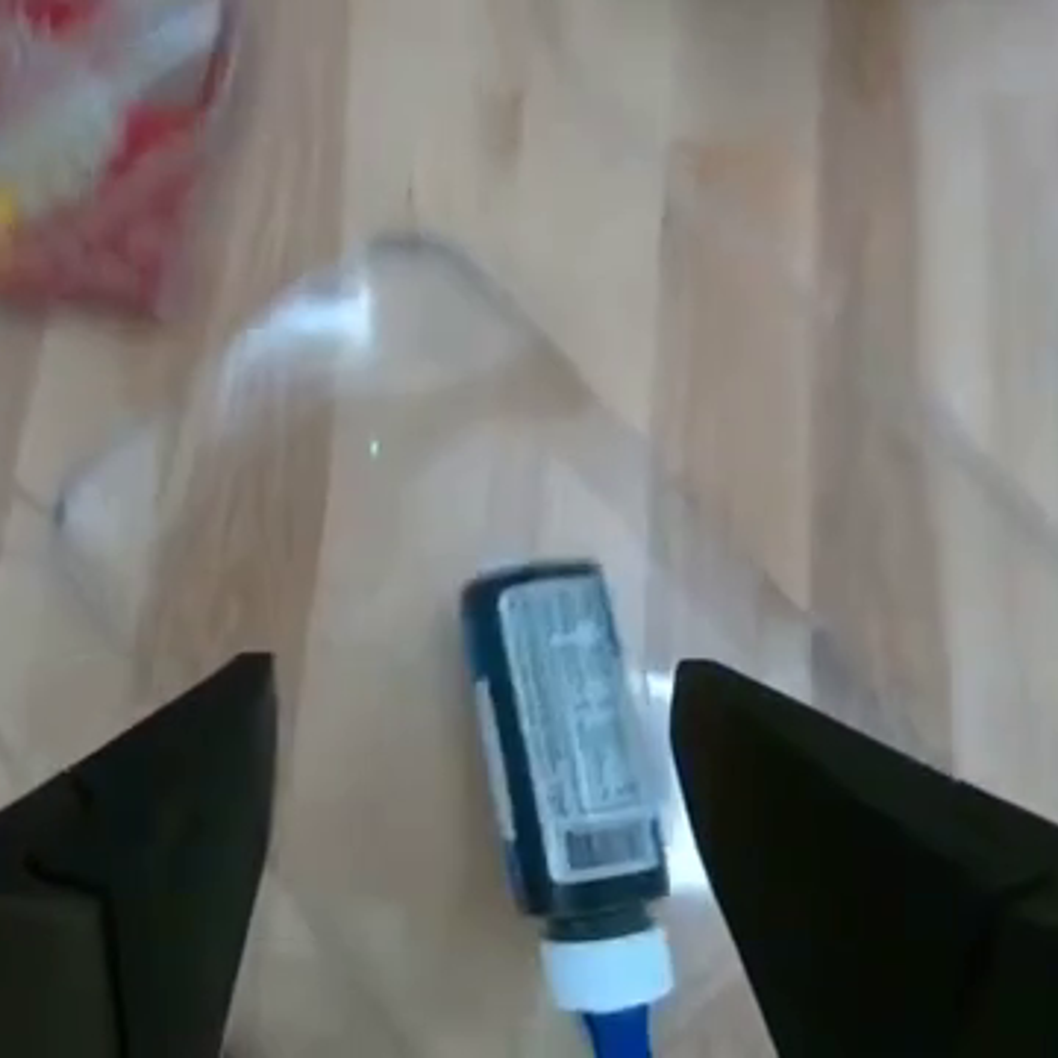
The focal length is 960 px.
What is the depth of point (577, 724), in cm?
20.7
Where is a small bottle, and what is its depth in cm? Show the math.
Position in the image: (565, 747)
Edge pixels: (497, 826), (659, 797)
Size in pixels = sqrt((659 - 497)^2 + (826 - 797)^2) = 165 px
Actual size: about 3.6 cm
Distance = focal length * actual size / size in pixels = 960 * 3.6 / 165 = 20.9 cm
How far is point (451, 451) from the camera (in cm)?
26.5
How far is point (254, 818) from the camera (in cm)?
9.3
